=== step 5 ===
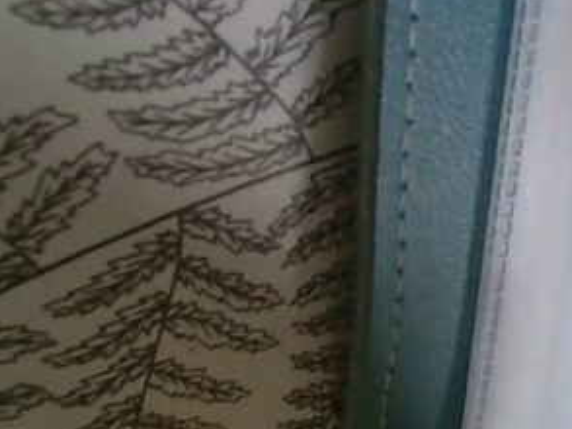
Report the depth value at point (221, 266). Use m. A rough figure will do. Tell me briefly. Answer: Roughly 0.07 metres from the viewpoint.
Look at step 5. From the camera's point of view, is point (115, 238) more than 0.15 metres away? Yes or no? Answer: No
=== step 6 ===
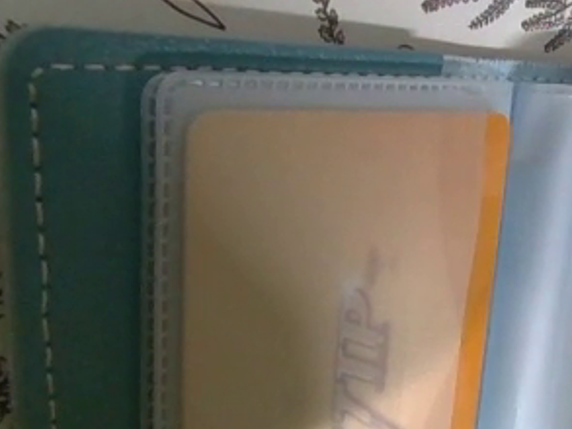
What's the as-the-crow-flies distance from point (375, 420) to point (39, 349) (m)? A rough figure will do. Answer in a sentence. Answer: I'd say 0.05 metres.
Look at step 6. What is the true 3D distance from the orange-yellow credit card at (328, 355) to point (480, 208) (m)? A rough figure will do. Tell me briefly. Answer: Roughly 0.03 metres.
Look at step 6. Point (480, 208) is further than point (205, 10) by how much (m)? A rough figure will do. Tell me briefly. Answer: About 0.02 metres.
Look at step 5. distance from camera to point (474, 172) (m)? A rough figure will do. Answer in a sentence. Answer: I'd estimate 0.07 metres.
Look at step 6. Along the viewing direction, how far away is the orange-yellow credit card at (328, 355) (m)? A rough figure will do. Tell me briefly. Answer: Close to 0.10 metres.
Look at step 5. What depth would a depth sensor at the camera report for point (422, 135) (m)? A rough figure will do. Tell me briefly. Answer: Roughly 0.07 metres.
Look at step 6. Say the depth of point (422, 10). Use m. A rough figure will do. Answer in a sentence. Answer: It's about 0.11 metres away.
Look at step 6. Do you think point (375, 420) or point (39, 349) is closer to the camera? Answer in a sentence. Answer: That's point (39, 349).
